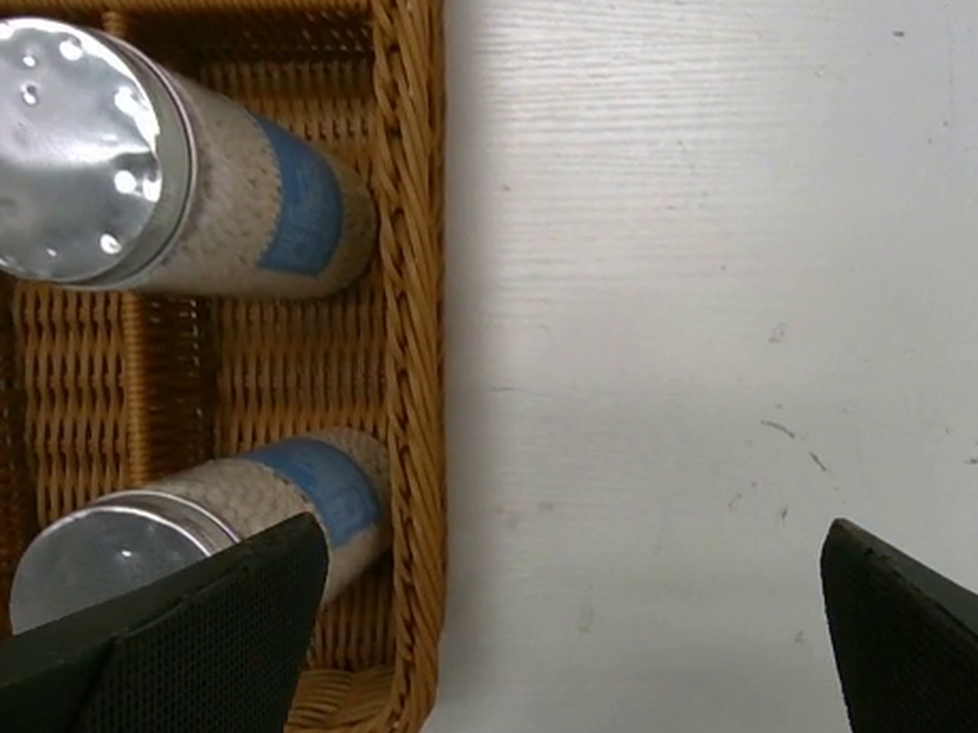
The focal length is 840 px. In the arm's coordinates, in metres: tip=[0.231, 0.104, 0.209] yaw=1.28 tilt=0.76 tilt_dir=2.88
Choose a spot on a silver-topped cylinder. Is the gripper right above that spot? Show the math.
Silver-topped cylinder: at (90, 171)
Spot straight below the gripper: (608, 423)
Gap right in the image ≈ -0.109 m
Gap up in the image ≈ 0.073 m
Image right, in the arm's axes = (cos(yaw), sin(yaw)) = (cos(1.28), sin(1.28)) = (0.287, 0.958)
Image up, in the arm's axes = (-sin(yaw), cos(yaw)) = (-0.958, 0.287)
Move = gap right * image right + gap up * image up = -0.109 * (0.287, 0.958) + 0.073 * (-0.958, 0.287) = (-0.101, -0.083) m
New position = tip + move = (0.231, 0.104) + (-0.101, -0.083) = (0.130, 0.021) m
Distance to move = sqrt((-0.101)^2 + (-0.083)^2) = 0.131 m
Lined up (within 0.02 m)? 0.131 >= 0.02, so no
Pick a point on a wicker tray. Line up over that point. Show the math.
Wicker tray: at (62, 399)
Spot straight below the gripper: (608, 423)
Gap right in the image ≈ -0.227 m
Gap up in the image ≈ 0.010 m
Image right, in the arm's axes = (cos(yaw), sin(yaw)) = (cos(1.28), sin(1.28)) = (0.287, 0.958)
Image up, in the arm's axes = (-sin(yaw), cos(yaw)) = (-0.958, 0.287)
Move = gap right * image right + gap up * image up = -0.227 * (0.287, 0.958) + 0.010 * (-0.958, 0.287) = (-0.075, -0.215) m
New position = tip + move = (0.231, 0.104) + (-0.075, -0.215) = (0.156, -0.111) m
Distance to move = sqrt((-0.075)^2 + (-0.215)^2) = 0.228 m
Lined up to begin with (within 0.02 m)? 0.228 >= 0.02, so no
